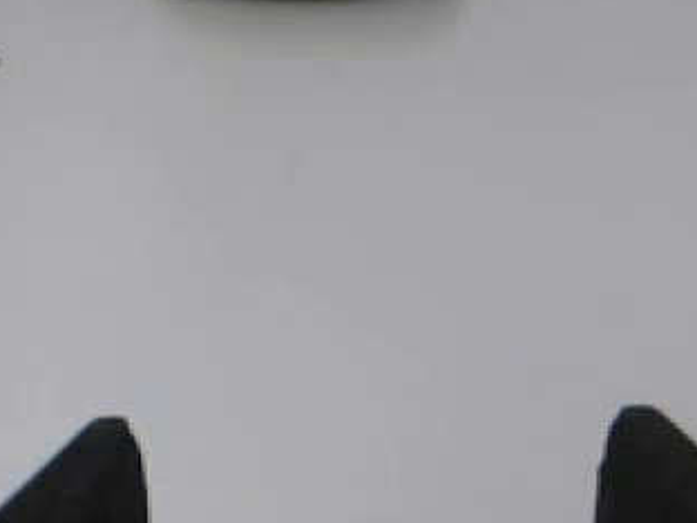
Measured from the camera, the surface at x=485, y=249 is 44 centimetres away.
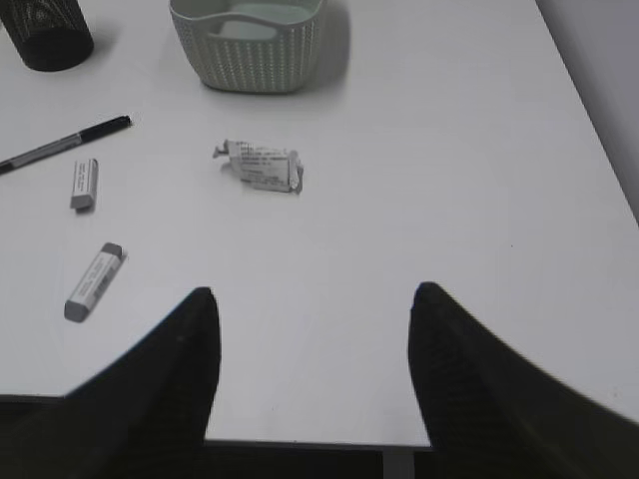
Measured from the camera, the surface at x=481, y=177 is 46 centimetres away.
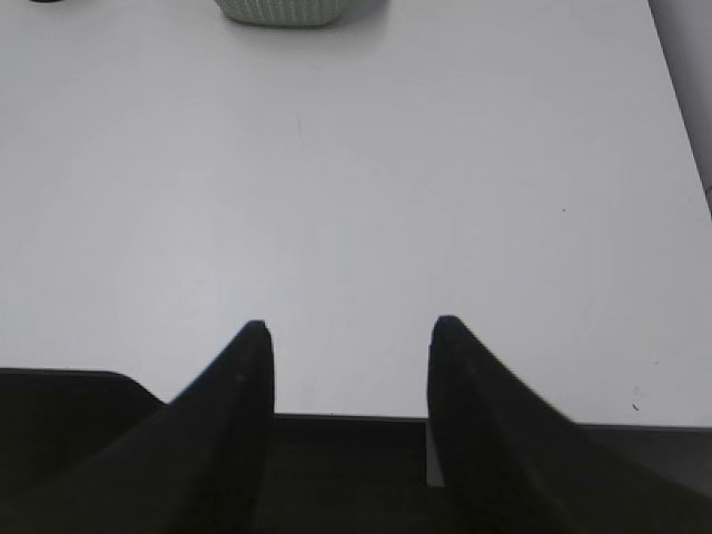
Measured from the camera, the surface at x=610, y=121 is 46 centimetres away.
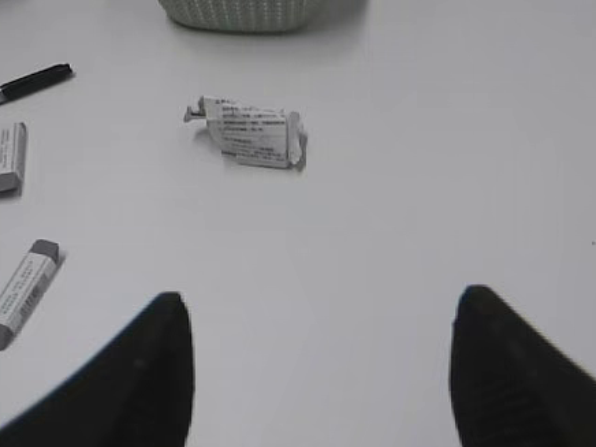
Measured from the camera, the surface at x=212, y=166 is 45 centimetres away.
